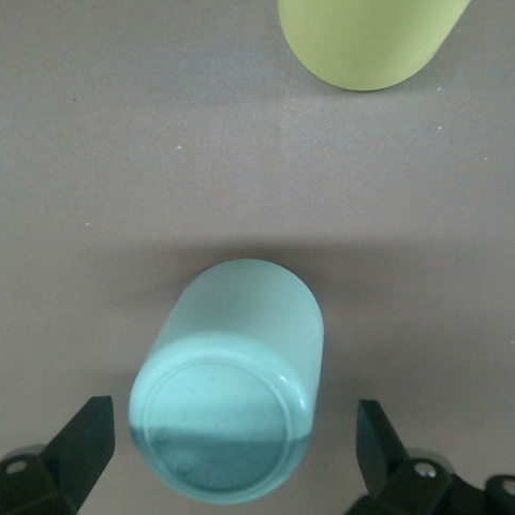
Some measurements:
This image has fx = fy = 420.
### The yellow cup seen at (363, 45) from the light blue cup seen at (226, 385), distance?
5 inches.

